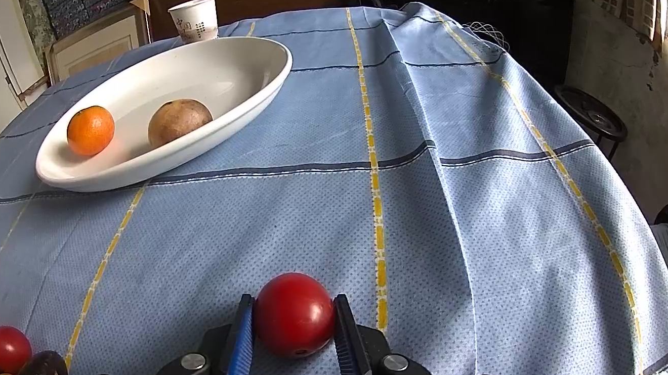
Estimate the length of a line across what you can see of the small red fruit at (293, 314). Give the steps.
True size ≈ 3.2 cm
Edge pixels: (293, 272), (293, 357)
Size in pixels = 357 - 272 = 85 px
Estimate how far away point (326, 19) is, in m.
0.43
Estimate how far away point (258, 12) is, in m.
1.02
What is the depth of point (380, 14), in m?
0.42
